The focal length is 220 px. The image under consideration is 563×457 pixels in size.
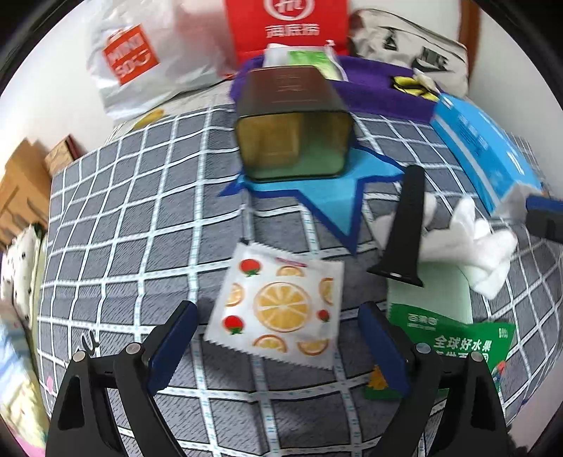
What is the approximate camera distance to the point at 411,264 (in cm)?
10.1

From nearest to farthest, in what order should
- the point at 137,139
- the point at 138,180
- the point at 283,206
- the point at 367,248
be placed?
the point at 367,248
the point at 283,206
the point at 138,180
the point at 137,139

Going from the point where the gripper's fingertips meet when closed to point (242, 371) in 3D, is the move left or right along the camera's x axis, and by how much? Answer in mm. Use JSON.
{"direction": "left", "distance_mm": 18}

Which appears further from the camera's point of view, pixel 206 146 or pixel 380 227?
pixel 206 146

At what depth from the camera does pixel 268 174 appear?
16.1 cm

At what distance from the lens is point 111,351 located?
10.3 centimetres

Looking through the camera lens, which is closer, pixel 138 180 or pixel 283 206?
pixel 283 206

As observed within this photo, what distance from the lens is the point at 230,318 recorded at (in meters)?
0.111

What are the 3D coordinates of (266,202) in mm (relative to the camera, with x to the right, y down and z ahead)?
(-8, -31, 156)

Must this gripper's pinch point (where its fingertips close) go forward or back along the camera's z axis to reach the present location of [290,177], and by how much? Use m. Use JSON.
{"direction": "forward", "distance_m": 0.035}

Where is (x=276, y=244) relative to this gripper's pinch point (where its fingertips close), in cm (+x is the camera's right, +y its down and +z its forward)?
(-0.1, -3.5, 0.5)

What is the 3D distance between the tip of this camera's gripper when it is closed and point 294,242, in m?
0.038

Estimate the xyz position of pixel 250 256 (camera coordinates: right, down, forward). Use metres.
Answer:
(-0.016, 0.007, 0.127)

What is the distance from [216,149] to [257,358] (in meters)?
0.179

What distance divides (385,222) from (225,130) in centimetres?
18.0

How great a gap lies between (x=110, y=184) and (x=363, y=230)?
0.876 feet

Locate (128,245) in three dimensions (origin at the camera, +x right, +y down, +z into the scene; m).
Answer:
(-0.123, 0.001, 0.148)

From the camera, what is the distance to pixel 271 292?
0.380ft

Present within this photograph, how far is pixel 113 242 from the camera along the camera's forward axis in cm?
15.1

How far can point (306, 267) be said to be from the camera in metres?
0.123

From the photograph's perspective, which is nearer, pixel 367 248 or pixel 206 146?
pixel 367 248

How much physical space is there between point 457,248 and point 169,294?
7.24 inches

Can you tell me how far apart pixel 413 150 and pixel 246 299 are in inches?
8.39

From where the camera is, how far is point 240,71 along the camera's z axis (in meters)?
0.212

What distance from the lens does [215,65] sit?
278 millimetres

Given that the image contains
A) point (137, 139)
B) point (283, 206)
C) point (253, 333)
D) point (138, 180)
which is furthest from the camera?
point (137, 139)

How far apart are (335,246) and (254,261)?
5.1cm
